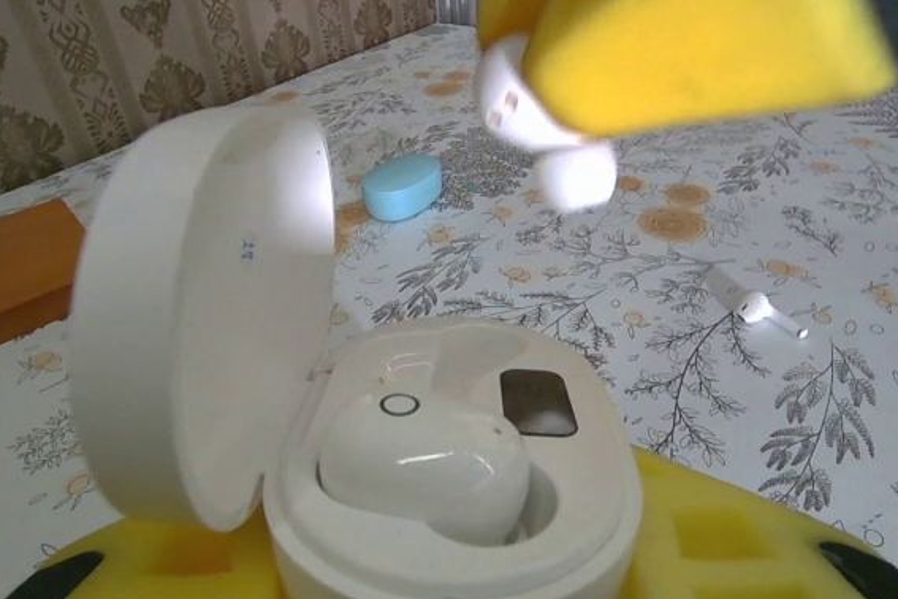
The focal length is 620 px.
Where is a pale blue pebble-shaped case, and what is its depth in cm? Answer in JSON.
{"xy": [401, 187], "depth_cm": 38.7}
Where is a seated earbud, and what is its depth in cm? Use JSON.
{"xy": [436, 461], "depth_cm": 5.7}
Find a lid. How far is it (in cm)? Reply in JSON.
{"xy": [205, 295], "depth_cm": 5.6}
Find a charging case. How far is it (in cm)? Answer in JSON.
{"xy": [208, 387], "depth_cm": 5.6}
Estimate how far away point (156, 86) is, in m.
0.57
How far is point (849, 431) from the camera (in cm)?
24.0
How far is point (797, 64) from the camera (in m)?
0.07
